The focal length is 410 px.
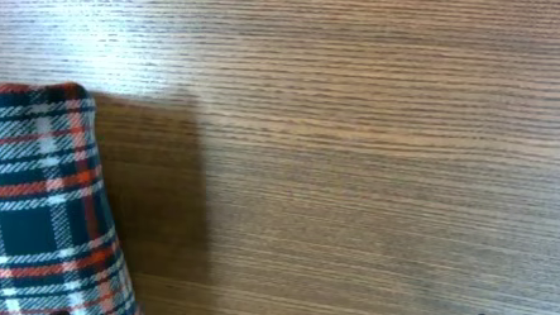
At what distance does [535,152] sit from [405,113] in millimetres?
62

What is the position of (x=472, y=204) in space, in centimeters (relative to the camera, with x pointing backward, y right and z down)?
(-19.5, 9.3, 2.3)

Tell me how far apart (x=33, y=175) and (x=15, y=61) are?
104 mm

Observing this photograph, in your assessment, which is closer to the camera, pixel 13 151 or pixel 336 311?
pixel 13 151

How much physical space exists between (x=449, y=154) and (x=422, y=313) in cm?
8.3

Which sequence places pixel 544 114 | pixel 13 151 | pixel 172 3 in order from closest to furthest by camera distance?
pixel 13 151 → pixel 544 114 → pixel 172 3

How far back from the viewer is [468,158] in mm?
193

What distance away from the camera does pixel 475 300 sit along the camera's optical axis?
0.20 meters

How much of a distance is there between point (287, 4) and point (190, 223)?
0.404 feet

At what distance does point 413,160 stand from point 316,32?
77mm

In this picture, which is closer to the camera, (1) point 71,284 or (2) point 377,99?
(1) point 71,284

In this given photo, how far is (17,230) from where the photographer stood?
164mm

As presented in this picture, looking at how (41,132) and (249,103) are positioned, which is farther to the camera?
(249,103)

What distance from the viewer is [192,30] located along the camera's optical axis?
20.9 cm

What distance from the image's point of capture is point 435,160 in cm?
19.6

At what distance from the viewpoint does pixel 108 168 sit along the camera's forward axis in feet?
0.75

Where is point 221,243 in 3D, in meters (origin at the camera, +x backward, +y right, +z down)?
(-0.222, -0.032, 0.047)

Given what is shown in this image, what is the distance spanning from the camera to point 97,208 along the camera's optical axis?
0.18 metres

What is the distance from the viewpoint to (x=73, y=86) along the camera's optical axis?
16.6 centimetres

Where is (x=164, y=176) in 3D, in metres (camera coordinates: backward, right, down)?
(-0.223, -0.062, 0.011)

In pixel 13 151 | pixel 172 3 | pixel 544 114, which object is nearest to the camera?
pixel 13 151

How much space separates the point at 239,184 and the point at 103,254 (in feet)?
0.24

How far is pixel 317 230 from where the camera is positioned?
211 mm
